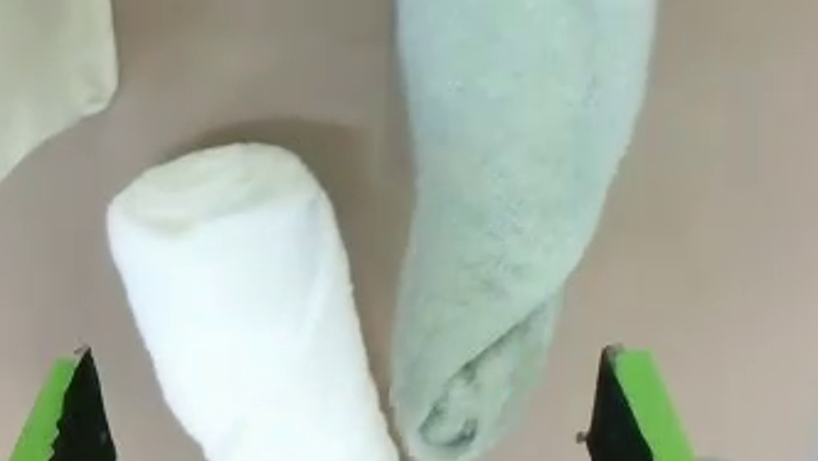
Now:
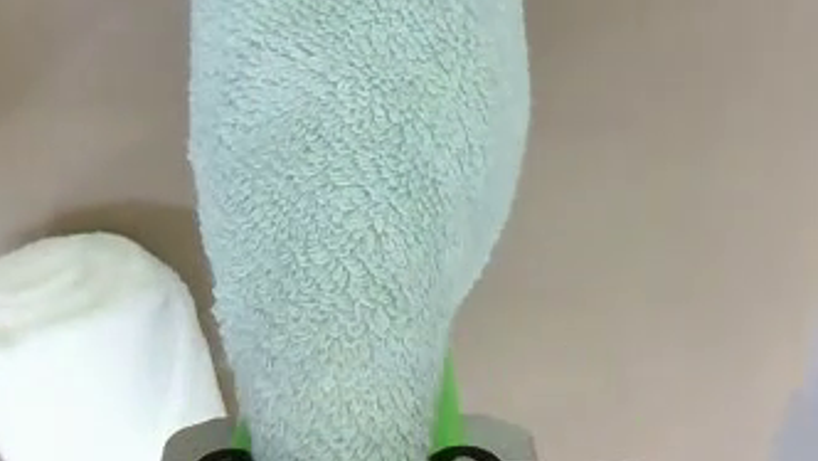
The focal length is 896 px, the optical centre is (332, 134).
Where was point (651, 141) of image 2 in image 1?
[743, 65]
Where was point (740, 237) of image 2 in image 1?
[817, 156]
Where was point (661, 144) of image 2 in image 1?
[751, 67]
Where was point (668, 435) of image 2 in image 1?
[752, 346]
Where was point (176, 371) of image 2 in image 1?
[326, 264]
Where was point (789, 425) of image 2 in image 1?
out of view
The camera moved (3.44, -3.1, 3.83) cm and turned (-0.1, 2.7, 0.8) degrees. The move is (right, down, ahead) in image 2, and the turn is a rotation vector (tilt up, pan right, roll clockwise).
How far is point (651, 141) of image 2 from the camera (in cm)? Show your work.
Match in image 1: (743, 65)
Lens distortion: too large to triangulate
Depth by eye ≈ 28.3 cm
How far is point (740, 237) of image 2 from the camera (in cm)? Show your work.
Match in image 1: (817, 156)
Lens distortion: too large to triangulate
Depth by eye ≈ 29.4 cm
